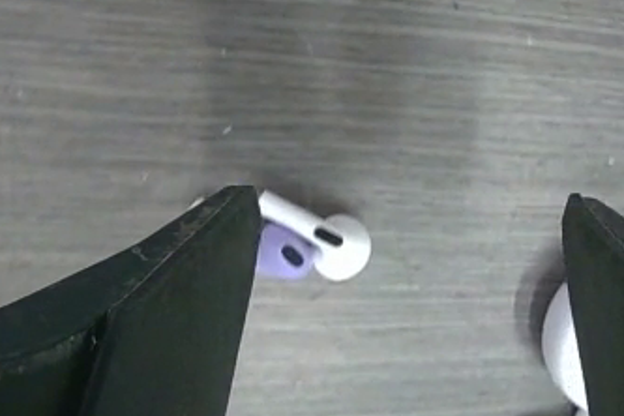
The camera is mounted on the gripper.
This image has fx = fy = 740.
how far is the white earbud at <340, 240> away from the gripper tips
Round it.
Approximately 4 centimetres
